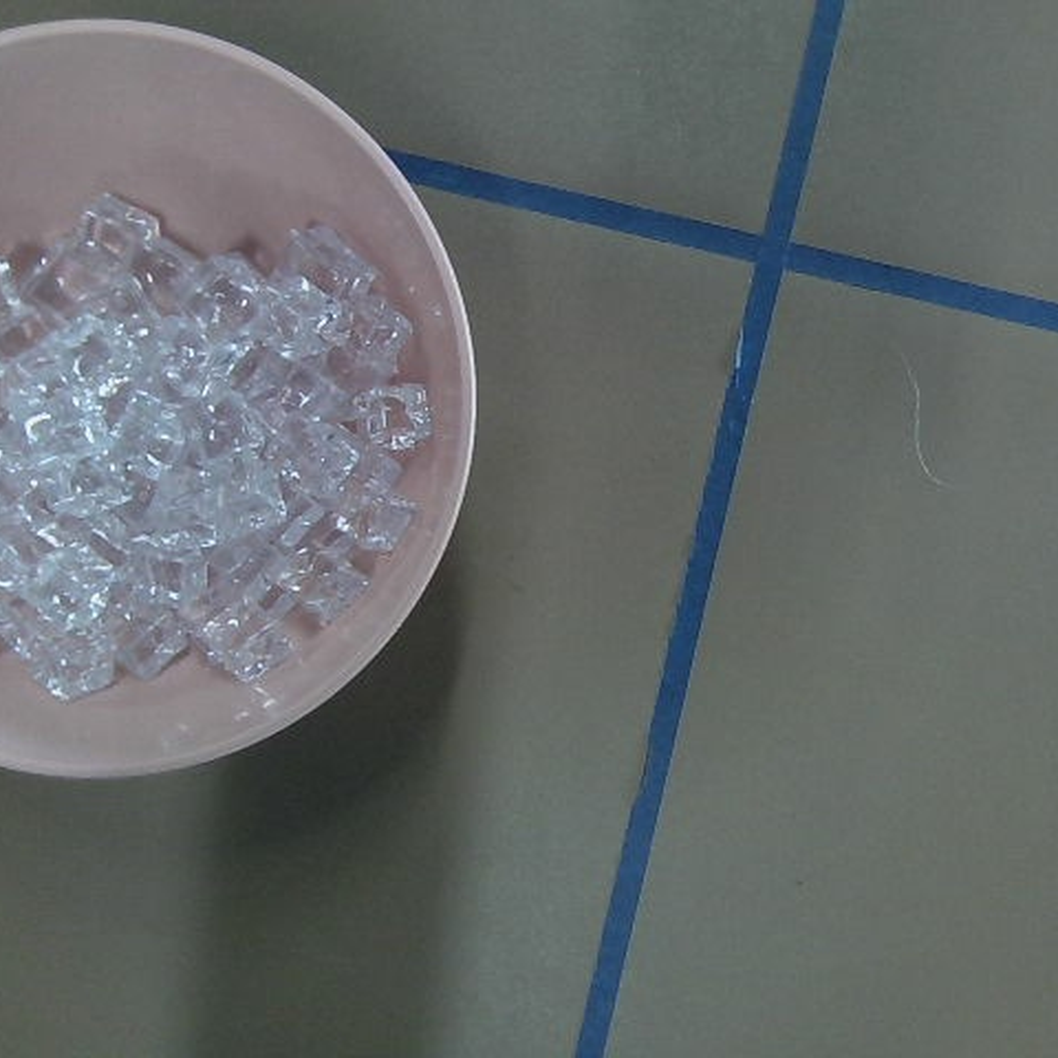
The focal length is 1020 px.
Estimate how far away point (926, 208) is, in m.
0.370
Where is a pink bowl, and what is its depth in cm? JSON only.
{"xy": [38, 120], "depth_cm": 29.7}
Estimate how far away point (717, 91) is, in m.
0.368
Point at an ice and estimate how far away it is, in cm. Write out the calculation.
Location: (162, 474)
Edges: (173, 243), (173, 662)
Apparent span = 662 - 243 = 419 px
Actual span ≈ 13.8 cm
Distance = focal length · actual span / apparent span = 1020 · 13.8 / 419 = 33.6 cm
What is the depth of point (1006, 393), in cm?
37.1
